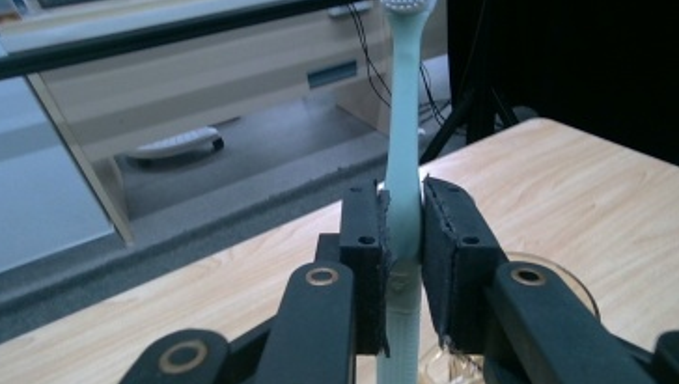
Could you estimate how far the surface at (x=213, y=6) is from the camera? About 40.7 inches
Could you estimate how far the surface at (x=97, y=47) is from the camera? About 35.2 inches
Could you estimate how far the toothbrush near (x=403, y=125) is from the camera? About 3.8 inches
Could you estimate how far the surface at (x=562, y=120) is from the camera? About 53.8 inches
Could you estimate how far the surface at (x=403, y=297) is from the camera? About 4.3 inches
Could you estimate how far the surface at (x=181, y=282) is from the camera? About 15.9 inches
